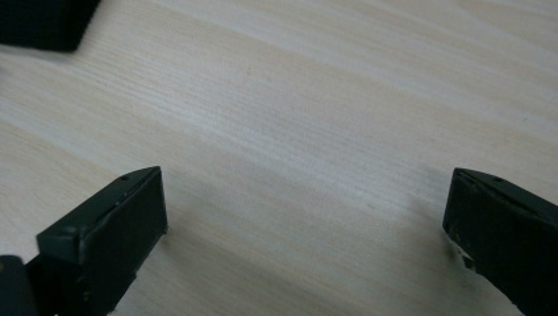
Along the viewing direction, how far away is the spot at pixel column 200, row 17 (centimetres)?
The spot at pixel column 200, row 17 sits about 14.3 cm away.
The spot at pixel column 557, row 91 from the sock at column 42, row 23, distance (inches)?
About 9.3 in, straight-line.
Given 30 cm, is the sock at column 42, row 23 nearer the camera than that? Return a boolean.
True
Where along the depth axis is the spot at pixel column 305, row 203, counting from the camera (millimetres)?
It's roughly 108 mm from the lens.
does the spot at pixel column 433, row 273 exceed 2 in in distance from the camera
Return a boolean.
True
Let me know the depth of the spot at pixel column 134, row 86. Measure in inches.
Its depth is about 5.0 in.
